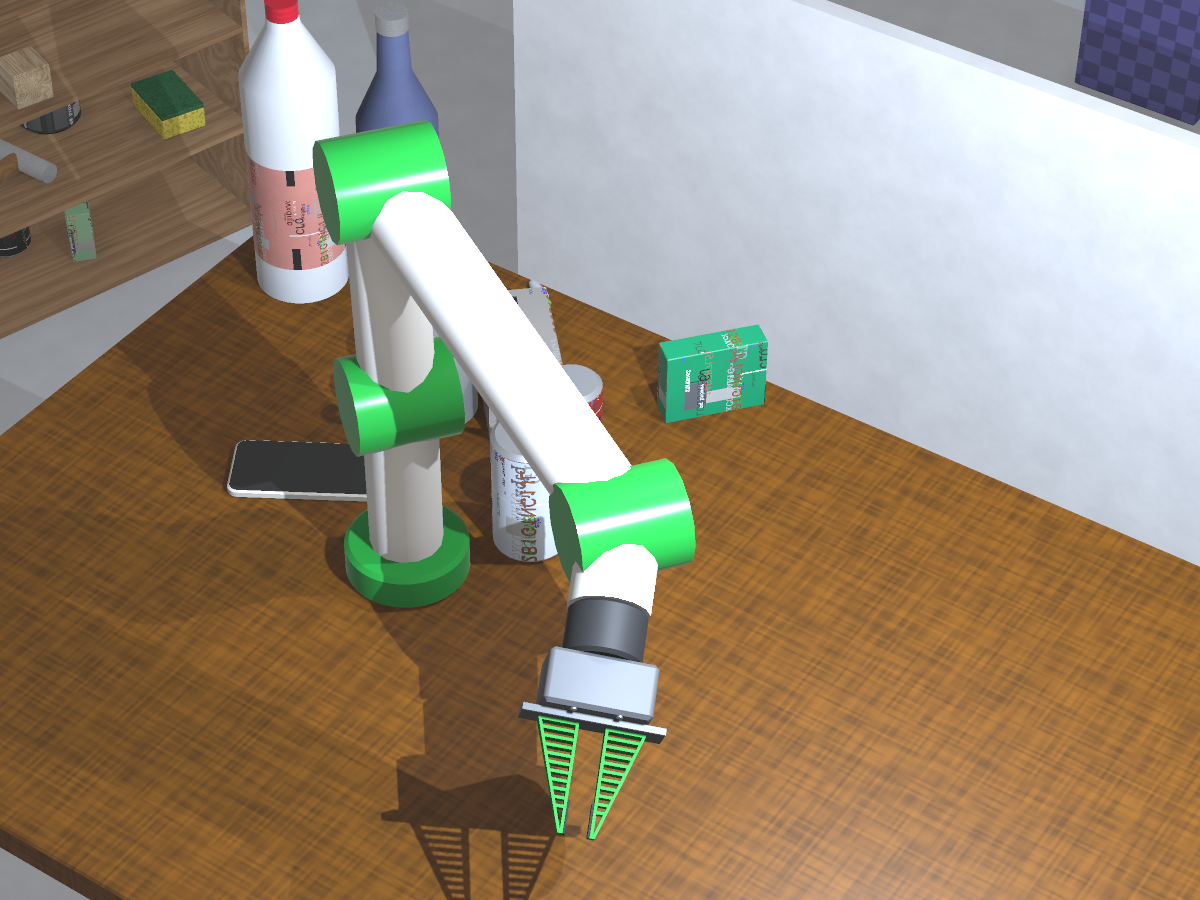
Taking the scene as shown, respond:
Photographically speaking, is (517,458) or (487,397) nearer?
(487,397)

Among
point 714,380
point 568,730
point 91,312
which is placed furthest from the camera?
point 91,312

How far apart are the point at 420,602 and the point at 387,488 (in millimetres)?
114

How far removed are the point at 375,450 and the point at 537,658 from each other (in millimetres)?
225

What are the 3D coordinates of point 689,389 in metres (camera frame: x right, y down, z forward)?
(0.080, -0.054, 2.606)

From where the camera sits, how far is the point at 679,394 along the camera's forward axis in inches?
102.63

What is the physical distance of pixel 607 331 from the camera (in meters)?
2.724

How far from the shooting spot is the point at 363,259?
2.245 meters

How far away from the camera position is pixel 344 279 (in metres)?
2.770

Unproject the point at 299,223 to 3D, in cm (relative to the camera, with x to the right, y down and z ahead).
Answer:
(-27.9, -21.0, 269.0)

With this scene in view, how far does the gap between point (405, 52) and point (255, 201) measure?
0.703 feet

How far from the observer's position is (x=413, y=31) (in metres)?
4.303

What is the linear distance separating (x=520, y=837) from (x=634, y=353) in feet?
1.960

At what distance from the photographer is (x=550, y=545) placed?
2.478 m

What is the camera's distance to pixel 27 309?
3.797 m

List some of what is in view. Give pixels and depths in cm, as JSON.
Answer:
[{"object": "box", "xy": [712, 373], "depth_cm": 260.2}]

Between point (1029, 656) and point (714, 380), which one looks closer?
point (1029, 656)

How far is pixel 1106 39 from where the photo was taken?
4129mm
